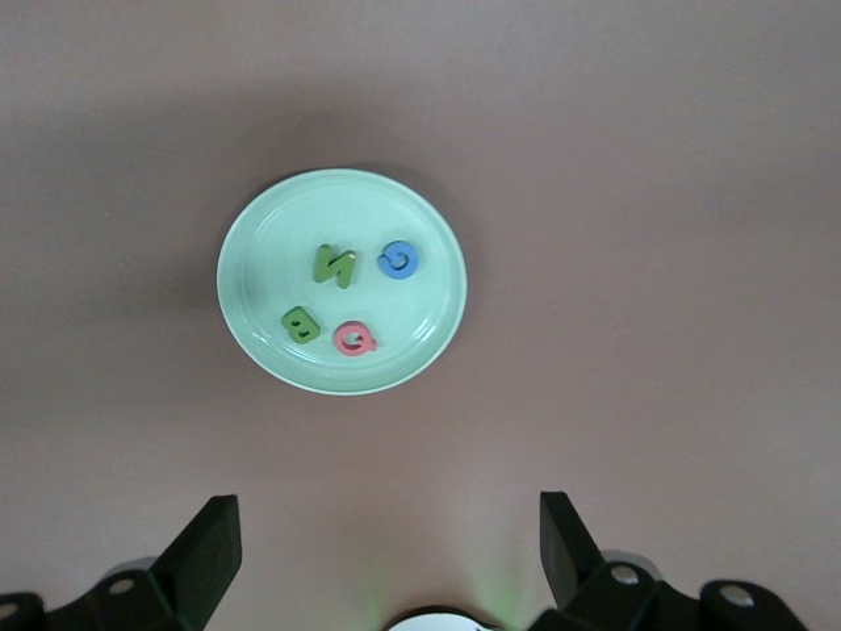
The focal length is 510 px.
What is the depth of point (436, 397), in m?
0.493
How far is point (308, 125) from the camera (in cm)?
37.4
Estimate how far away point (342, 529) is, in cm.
56.5
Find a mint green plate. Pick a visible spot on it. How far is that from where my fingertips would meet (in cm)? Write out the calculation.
Where the fingertips would meet: pixel (390, 502), depth ≈ 16.4 cm
Mint green plate: pixel (348, 209), depth ≈ 39.9 cm
Forward = object depth - fingertip depth = 39.9 - 16.4 = 23.5 cm
Right of the fingertips ≈ -4.8 cm
Down from the fingertips ≈ -14.4 cm
Total distance = √(forward² + right² + down²) = √(23.5² + (-4.8)² + (-14.4)²) = 28.0 cm
